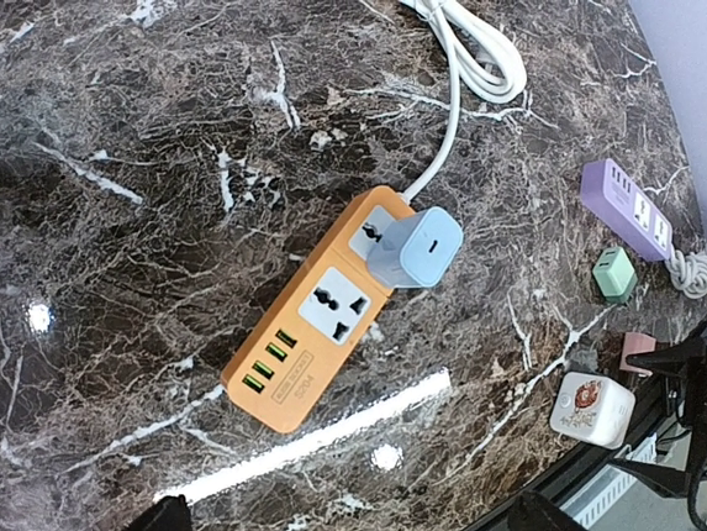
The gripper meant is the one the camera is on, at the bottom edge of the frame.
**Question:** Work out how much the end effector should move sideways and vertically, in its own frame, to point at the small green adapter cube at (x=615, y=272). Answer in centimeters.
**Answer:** right: 25.9 and down: 3.4

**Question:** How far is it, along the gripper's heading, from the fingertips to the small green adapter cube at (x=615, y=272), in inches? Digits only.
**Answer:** 10.8

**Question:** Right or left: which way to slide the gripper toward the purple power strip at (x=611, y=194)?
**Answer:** right

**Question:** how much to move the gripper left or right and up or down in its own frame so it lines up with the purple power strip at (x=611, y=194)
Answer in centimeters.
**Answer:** right: 25.5 and up: 3.8

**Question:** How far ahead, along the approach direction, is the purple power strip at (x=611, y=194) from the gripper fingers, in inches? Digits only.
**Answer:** 11.8

